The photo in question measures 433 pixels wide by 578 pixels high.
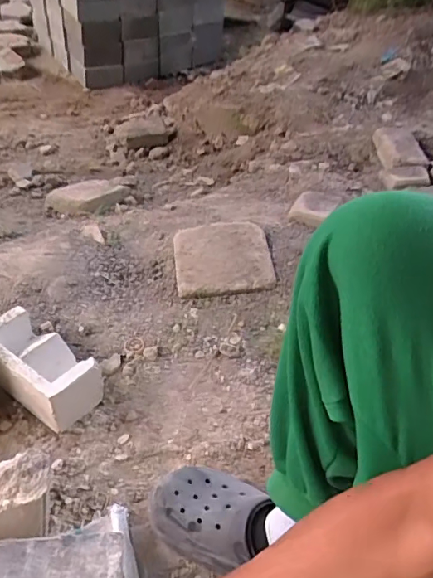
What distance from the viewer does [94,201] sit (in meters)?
1.402

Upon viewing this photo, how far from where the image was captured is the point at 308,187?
1.297 meters

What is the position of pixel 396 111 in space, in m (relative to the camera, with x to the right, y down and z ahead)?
(0.589, -0.578, 1.629)

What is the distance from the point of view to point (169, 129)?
187.3 cm

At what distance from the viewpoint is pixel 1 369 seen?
762mm

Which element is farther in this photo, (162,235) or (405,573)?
(162,235)

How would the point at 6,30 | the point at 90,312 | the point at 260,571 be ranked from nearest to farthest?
the point at 260,571
the point at 90,312
the point at 6,30

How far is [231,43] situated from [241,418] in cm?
234.2

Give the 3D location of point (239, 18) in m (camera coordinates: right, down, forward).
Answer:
(0.119, -1.414, 2.631)

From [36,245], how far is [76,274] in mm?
179

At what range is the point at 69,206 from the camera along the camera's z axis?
4.605 ft

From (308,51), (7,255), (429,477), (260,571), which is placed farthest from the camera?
(308,51)

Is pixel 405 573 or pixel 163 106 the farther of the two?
pixel 163 106

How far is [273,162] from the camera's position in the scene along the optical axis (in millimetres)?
1475

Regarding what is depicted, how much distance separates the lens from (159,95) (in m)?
2.231

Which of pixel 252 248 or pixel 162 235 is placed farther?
pixel 162 235

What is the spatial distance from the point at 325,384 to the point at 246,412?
43.9 cm

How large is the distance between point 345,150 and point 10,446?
1230mm

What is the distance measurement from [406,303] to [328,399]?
10.4 centimetres

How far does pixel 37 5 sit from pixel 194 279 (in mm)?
1885

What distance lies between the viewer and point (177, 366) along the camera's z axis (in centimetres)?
86.7

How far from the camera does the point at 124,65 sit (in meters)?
2.116

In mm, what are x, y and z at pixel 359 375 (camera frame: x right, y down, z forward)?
(109, 66, 368)
